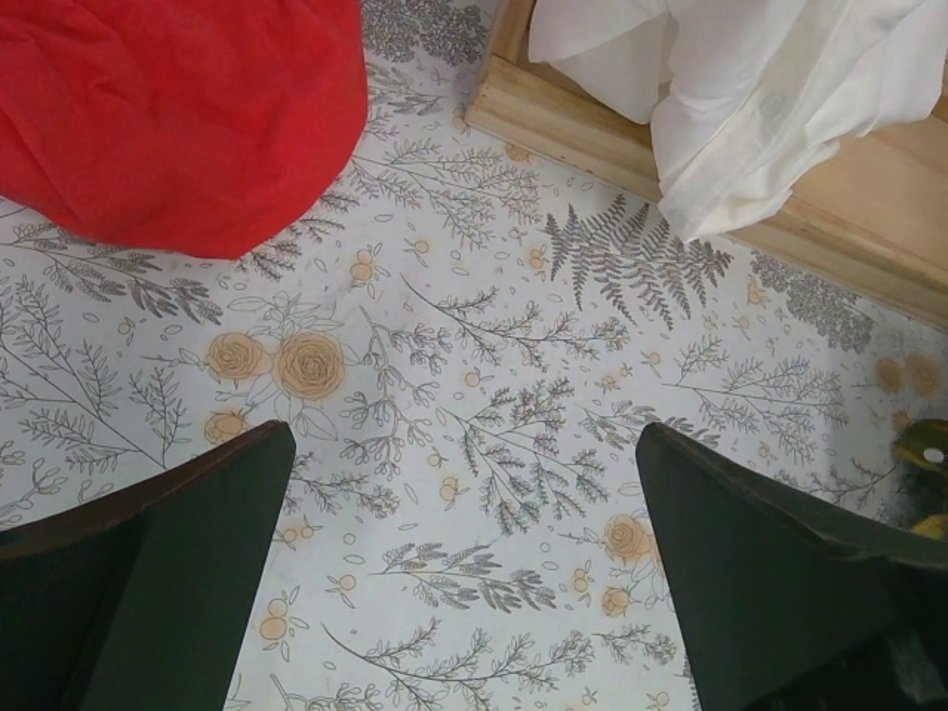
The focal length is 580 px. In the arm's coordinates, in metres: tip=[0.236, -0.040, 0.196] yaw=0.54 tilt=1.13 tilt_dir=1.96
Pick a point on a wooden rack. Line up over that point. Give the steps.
Wooden rack: pixel (896, 259)
Spot straight below the gripper: (365, 468)
Offset right in the picture ≈ 0.376 m
Offset up in the picture ≈ 0.154 m
Picture right, in the arm's axes = (cos(yaw), sin(yaw)) = (cos(0.54), sin(0.54)) = (0.858, 0.514)
Picture up, in the arm's axes = (-sin(yaw), cos(yaw)) = (-0.514, 0.858)
Move = offset right * picture right + offset up * picture up = 0.376 * (0.858, 0.514) + 0.154 * (-0.514, 0.858) = (0.243, 0.325) m
Target = tip + move = (0.236, -0.040) + (0.243, 0.325) = (0.479, 0.285) m
Length of the move = sqrt(0.243^2 + 0.325^2) = 0.406 m
Lined up before moving (within 0.02 m)? 0.406 >= 0.02, so no
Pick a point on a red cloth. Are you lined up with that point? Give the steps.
Red cloth: pixel (169, 125)
Spot straight below the gripper: (365, 468)
Offset right in the picture ≈ -0.113 m
Offset up in the picture ≈ 0.171 m
Picture right, in the arm's axes = (cos(yaw), sin(yaw)) = (cos(0.54), sin(0.54)) = (0.858, 0.514)
Picture up, in the arm's axes = (-sin(yaw), cos(yaw)) = (-0.514, 0.858)
Move = offset right * picture right + offset up * picture up = -0.113 * (0.858, 0.514) + 0.171 * (-0.514, 0.858) = (-0.185, 0.089) m
Target = tip + move = (0.236, -0.040) + (-0.185, 0.089) = (0.051, 0.049) m
Length of the move = sqrt((-0.185)^2 + 0.089^2) = 0.205 m
Lined up (within 0.02 m)? 0.205 >= 0.02, so no
